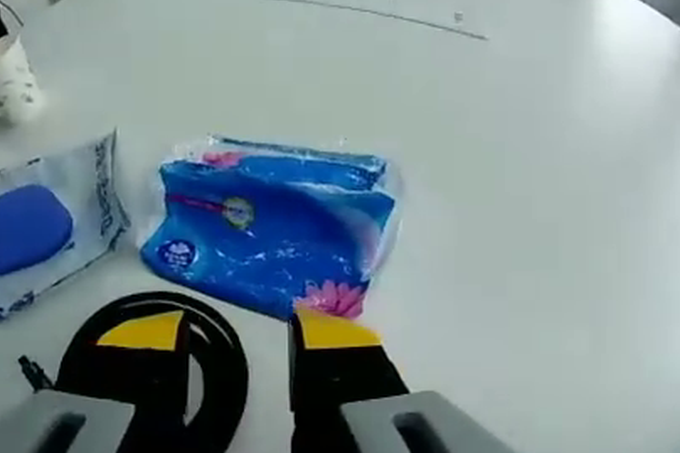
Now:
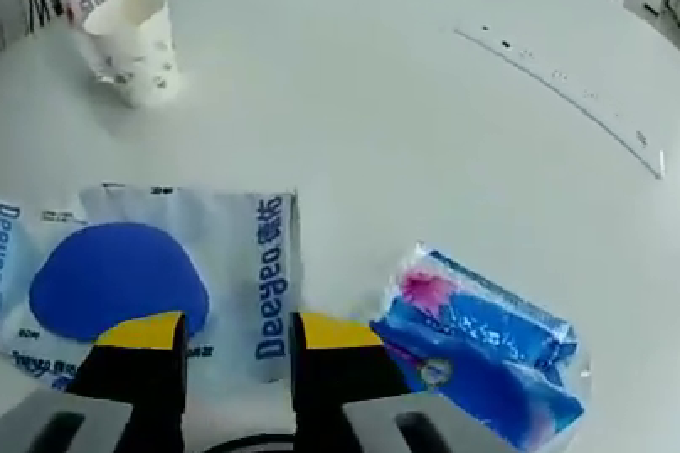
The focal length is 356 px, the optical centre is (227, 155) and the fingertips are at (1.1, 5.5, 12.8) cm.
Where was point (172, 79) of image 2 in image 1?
[36, 95]
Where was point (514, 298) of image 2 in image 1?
[310, 151]
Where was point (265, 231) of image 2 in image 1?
[100, 161]
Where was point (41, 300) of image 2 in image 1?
out of view
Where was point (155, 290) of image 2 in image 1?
[37, 224]
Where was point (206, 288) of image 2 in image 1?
[67, 209]
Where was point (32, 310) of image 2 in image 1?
out of view
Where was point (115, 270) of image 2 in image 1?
[11, 222]
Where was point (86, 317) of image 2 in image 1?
out of view
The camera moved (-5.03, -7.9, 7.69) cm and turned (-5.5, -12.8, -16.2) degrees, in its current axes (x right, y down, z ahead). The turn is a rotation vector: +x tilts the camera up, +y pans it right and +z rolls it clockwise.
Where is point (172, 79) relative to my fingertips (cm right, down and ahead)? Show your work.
Match in image 1: (36, 95)
Lens distortion: too large to triangulate
Estimated depth ≈ 28.2 cm
Right of the camera ≈ -4.5 cm
Down from the camera ≈ -6.1 cm
From the fingertips = (right, down, depth) − fingertips = (-4.5, -6.1, 28.2) − (1.1, 5.5, 12.8) = (-5.6, -11.6, 15.4) cm
Would the fingertips close on that exact spot? no
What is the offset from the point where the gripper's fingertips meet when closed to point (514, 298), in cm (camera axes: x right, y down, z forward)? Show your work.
Match in image 1: (310, 151)
Lens distortion: too large to triangulate
Estimated depth ≈ 13.5 cm
Right of the camera ≈ 15.6 cm
Down from the camera ≈ 7.9 cm
From the fingertips = (right, down, depth) − fingertips = (15.6, 7.9, 13.5) − (1.1, 5.5, 12.8) = (14.5, 2.4, 0.7) cm
Would the fingertips close on that exact spot? no
